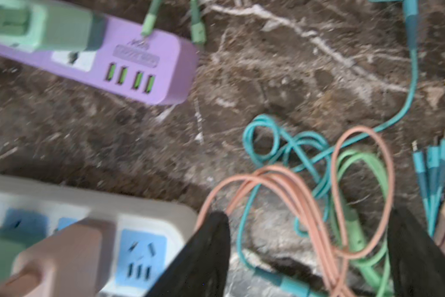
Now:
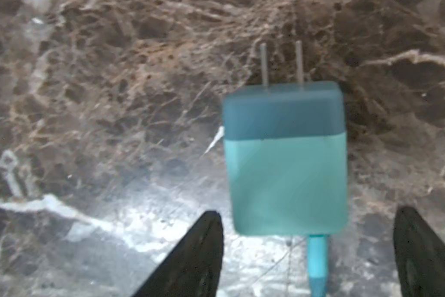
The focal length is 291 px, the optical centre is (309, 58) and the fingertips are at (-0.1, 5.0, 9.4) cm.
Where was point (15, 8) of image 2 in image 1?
out of view
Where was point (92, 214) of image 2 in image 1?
[279, 15]
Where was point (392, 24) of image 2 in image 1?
out of view
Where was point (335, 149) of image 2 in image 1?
out of view
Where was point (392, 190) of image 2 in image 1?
out of view
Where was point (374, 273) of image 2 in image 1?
[437, 47]
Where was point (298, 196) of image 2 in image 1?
out of view
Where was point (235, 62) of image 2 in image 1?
out of view
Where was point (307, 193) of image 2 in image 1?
out of view
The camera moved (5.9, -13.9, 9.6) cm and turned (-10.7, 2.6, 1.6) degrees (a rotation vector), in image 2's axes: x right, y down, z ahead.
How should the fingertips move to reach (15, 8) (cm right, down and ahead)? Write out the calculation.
Same point in image 1: out of view, so can't triangulate
Depth ≈ 12.1 cm
Right of the camera = (x − centre x) × depth ÷ focal length = (15 − 309) × 12.1 ÷ 291 = -12.2 cm
Down from the camera = (y − centre y) × depth ÷ focal length = (8 − 58) × 12.1 ÷ 291 = -2.1 cm
Offset = (right, down, depth) − fingertips = (-12.2, -2.1, 12.1) − (-0.1, 5.0, 9.4) = (-12.1, -7.1, 2.7) cm
Between the fingers? no
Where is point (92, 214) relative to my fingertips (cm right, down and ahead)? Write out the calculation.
Same point in image 1: (279, 15)
Lens distortion: small
Without the rotation = (279, 15) rotated by (10.7, -2.6, -1.6) degrees = (262, -42)
Parallax in y = -42 − 214 = -256 px
Pixels from centre = -42 − 58 = -100 px
Depth = (focal length × move down − pixels from centre × move ahead) ÷ parallax = (291 × (-13.9) − (-100) × 9.6) ÷ (-256) = (-4044.9 − (-960)) ÷ (-256) = -3084.9 ÷ (-256) = 12.1 cm
Right of the camera ≈ -9.1 cm
Down from the camera ≈ 6.0 cm
Offset = (right, down, depth) − fingertips = (-9.1, 6.0, 12.1) − (-0.1, 5.0, 9.4) = (-9.0, 1.0, 2.7) cm
Between the fingers? no
